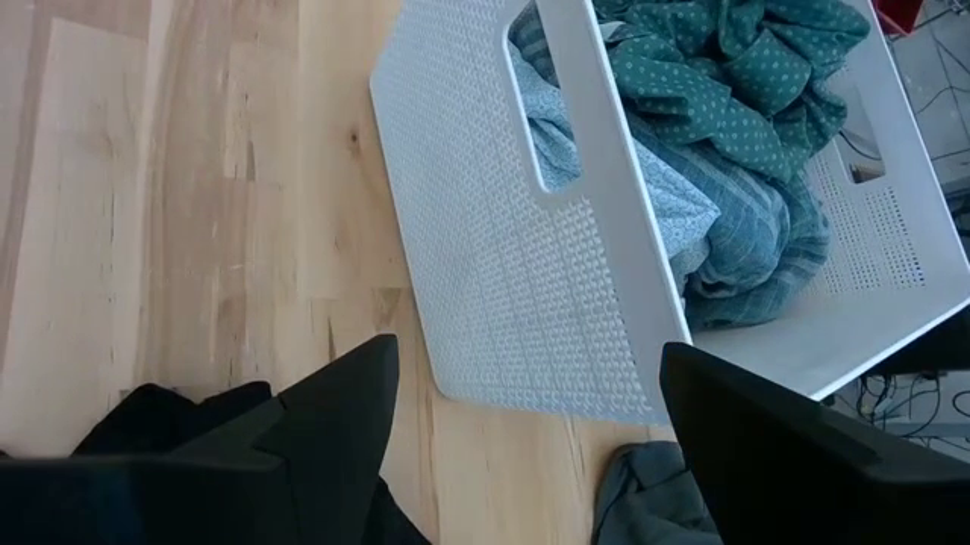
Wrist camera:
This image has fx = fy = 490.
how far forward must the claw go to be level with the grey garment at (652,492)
22.1 cm.
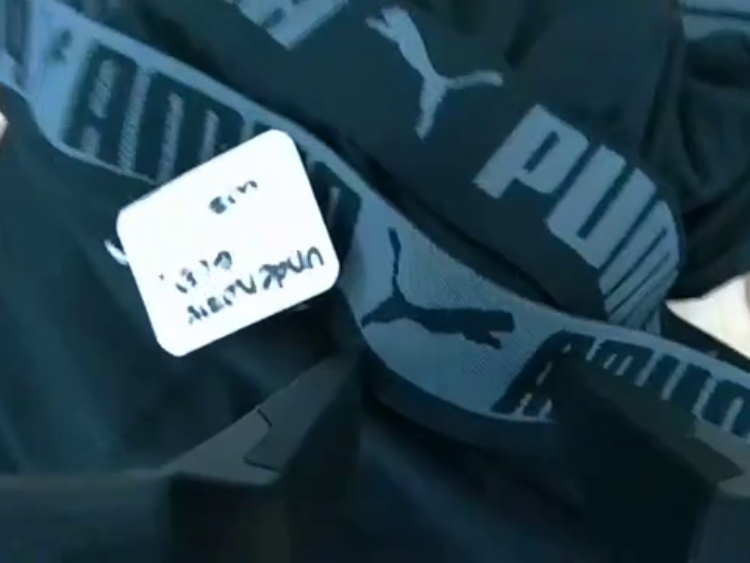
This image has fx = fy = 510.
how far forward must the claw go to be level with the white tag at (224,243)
1.0 cm.
